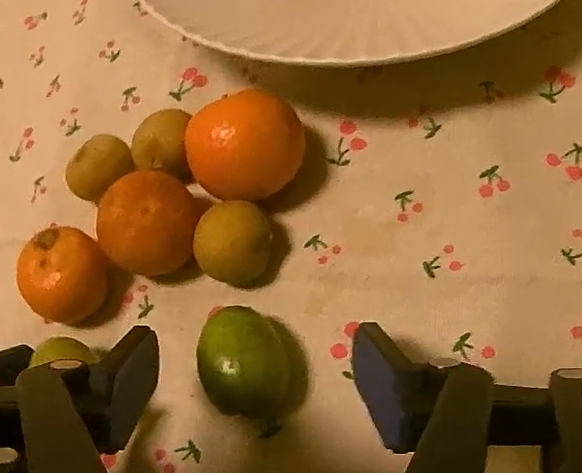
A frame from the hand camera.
Question: Is pixel 80,130 nearer the camera than the darker green fruit at 249,362, or is it the reverse?
Answer: The darker green fruit at 249,362

Question: What's the depth to pixel 410,75 (centimeters)? Round it.
Answer: ~22 cm

Question: Which object lies further away from the lens, pixel 339,188 or pixel 358,410?
Answer: Pixel 339,188

Question: From pixel 339,188, how far is pixel 282,421 (centimeters)? Round it.
Answer: ~8 cm

Question: Quick one: depth of pixel 563,257 (centimeters)? Round it.
Answer: ~18 cm

